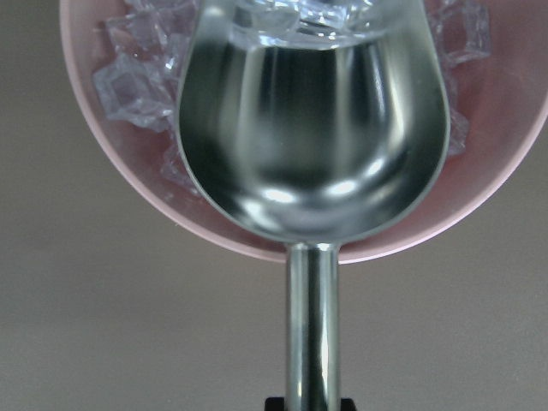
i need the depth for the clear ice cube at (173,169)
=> 7.4 inches
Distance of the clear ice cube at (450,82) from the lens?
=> 8.3 inches
